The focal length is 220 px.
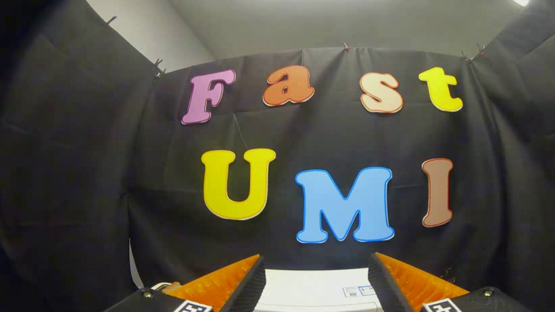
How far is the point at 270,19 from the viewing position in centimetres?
194.8

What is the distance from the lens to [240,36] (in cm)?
221.3

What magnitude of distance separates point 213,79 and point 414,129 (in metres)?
0.973

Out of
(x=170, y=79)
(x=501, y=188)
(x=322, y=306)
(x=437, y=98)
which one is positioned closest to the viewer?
(x=322, y=306)

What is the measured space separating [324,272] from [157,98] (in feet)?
4.017

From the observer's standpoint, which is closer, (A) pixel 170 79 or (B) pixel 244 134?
(B) pixel 244 134

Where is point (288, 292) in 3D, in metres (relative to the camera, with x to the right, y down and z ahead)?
(0.012, 0.405, 0.474)

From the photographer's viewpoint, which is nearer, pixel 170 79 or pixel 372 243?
pixel 372 243

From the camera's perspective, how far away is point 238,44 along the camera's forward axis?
2.337 meters

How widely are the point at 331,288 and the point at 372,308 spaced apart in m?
0.155

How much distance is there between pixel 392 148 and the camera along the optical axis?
741mm

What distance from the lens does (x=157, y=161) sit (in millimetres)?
927

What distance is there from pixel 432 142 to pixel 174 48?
2292 millimetres

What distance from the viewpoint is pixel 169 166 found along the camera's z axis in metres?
0.911

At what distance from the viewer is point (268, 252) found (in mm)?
736

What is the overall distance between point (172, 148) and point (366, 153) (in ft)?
2.722

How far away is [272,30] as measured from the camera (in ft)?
6.872

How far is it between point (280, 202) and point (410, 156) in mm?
520

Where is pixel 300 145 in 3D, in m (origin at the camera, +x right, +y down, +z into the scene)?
(0.085, -0.045, 0.826)

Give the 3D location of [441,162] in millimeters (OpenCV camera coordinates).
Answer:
(619, 19, 681)

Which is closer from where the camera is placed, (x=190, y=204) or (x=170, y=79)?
(x=190, y=204)

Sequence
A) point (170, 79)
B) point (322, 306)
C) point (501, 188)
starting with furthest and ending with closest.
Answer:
point (170, 79), point (501, 188), point (322, 306)

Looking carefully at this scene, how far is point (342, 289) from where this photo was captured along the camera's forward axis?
46.7 centimetres
